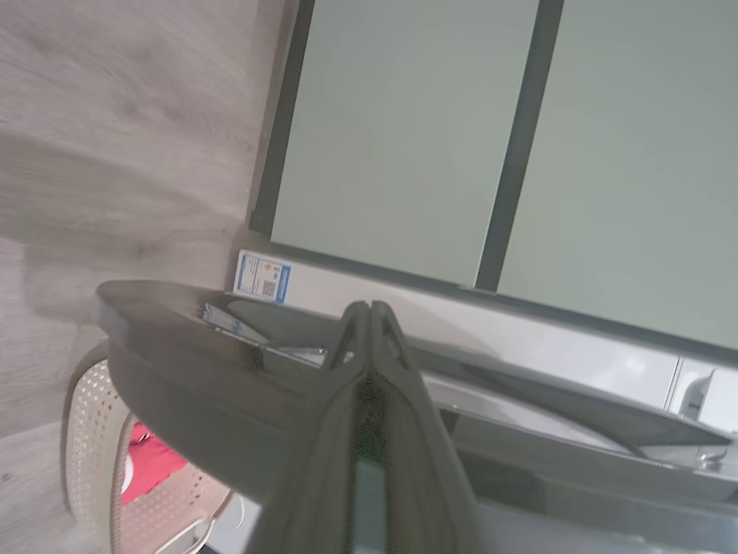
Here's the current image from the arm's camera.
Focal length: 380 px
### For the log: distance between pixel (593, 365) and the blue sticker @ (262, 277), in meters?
0.535 m.

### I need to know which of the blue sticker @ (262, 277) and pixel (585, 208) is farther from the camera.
The blue sticker @ (262, 277).

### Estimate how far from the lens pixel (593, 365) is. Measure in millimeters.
449 mm.

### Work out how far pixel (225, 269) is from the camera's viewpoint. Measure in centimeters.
69.2 cm.

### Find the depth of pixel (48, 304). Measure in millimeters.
449 mm.

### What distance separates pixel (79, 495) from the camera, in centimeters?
46.2 cm.

